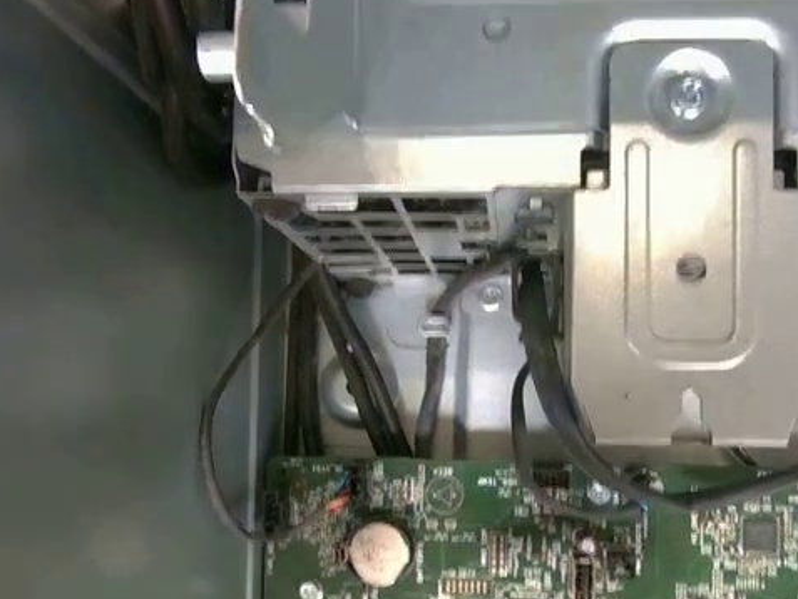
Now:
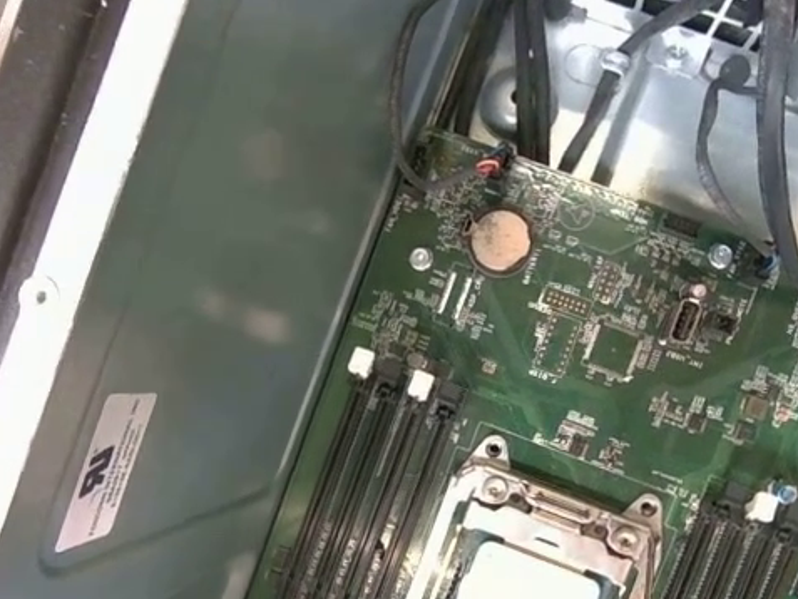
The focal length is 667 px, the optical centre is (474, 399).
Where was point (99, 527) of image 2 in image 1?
out of view
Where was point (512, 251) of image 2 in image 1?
[394, 561]
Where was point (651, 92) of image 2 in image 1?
[480, 338]
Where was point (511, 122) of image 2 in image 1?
[355, 413]
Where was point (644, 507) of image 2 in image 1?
out of view
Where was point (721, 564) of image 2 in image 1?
out of view
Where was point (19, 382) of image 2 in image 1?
out of view
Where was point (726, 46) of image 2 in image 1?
hidden
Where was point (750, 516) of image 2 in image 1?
out of view
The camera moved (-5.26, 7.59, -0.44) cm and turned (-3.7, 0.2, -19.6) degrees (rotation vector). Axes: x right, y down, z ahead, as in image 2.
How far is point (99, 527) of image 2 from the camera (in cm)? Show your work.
Same point in image 1: out of view, so can't triangulate
Depth by eye ≈ 12.7 cm
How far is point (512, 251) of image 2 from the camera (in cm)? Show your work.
Same point in image 1: (394, 561)
Lens distortion: small
Without the rotation = (394, 561) rotated by (3.7, -0.2, 19.6) degrees = (351, 481)
Shift in y = 481 - 251 = 230 px
Pixels from centre = 481 - 399 = 82 px
Depth = (focal length * move down - pixels from centre * move ahead) / shift = (667 * 7.59 - 82 * (-0.44)) / 230 = (5062.53 - (-36.08)) / 230 = 5098.61 / 230 = 22.2 cm
